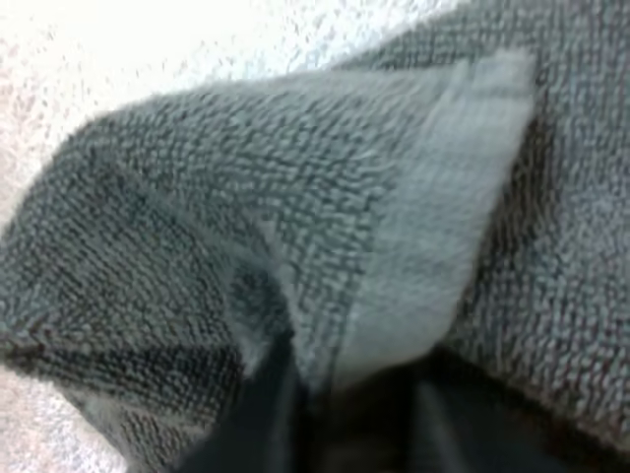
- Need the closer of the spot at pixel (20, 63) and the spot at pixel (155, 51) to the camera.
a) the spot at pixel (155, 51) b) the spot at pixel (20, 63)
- a
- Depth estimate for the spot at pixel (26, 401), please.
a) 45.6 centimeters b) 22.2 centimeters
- b
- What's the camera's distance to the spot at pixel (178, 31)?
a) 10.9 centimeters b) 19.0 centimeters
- b
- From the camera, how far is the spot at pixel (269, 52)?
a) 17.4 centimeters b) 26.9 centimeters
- a
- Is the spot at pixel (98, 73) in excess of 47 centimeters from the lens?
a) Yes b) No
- b
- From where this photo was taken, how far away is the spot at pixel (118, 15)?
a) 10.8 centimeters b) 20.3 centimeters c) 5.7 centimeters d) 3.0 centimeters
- b
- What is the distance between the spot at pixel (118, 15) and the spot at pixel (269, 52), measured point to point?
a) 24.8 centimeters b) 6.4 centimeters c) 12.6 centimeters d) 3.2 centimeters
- b
